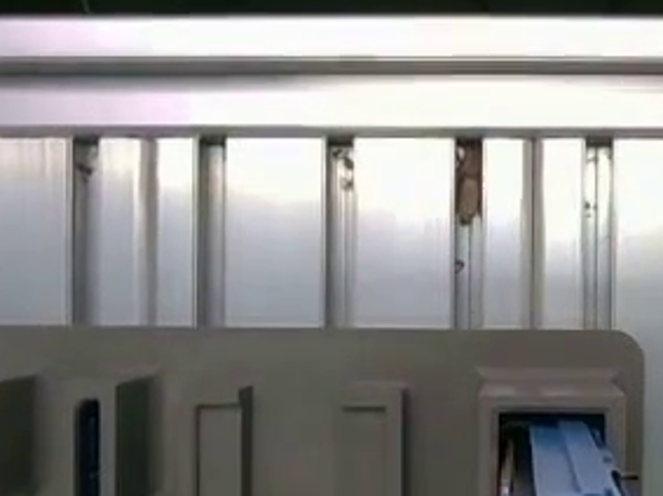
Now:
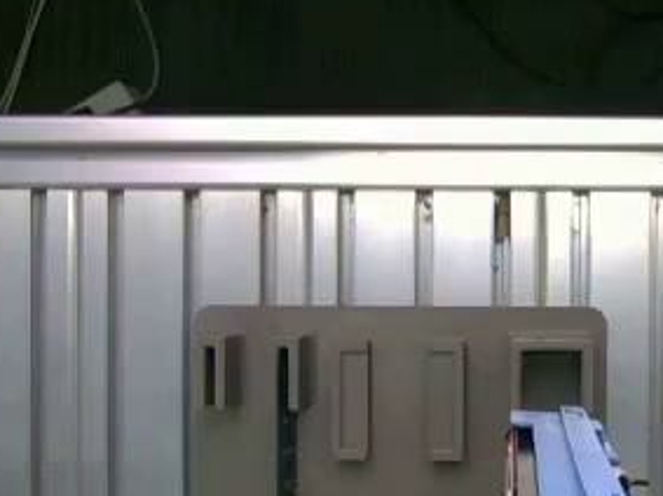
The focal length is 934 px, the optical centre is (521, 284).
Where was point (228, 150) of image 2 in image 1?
[22, 75]
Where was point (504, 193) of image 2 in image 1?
[473, 141]
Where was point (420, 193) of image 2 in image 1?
[334, 141]
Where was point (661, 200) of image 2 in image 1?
out of view
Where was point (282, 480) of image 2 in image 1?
out of view
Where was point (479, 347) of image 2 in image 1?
[428, 400]
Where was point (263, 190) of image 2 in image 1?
[77, 138]
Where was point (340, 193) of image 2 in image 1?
[203, 141]
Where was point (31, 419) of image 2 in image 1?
out of view
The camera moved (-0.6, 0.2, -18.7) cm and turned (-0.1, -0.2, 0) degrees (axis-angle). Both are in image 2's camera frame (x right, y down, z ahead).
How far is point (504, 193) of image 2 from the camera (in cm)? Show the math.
Same point in image 1: (473, 141)
Lens distortion: small
Corrected for the turn = (473, 141) rotated by (0.1, 0.2, 0) degrees = (476, 139)
Shift in y = 139 − 193 = -54 px
Pixels from centre = 139 − 284 = -145 px
Depth = (focal length × move down − pixels from centre × move ahead) / shift = (934 × 0.2 − (-145) × (-18.7)) / (-54) = (186.8 − 2711.5) / (-54) = -2524.7 / (-54) = 46.8 cm
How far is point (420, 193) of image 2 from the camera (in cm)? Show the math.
Same point in image 1: (334, 141)
Lens distortion: small
Corrected for the turn = (334, 141) rotated by (0.1, 0.2, 0) degrees = (337, 139)
Shift in x = 337 − 420 = -83 px
Pixels from centre = 337 − 521 = -184 px
Depth = (focal length × move right − pixels from centre × move ahead) / shift = (934 × (-0.6) − (-184) × (-18.7)) / (-83) = (-560.4 − 3440.8) / (-83) = -4001.2 / (-83) = 48.2 cm
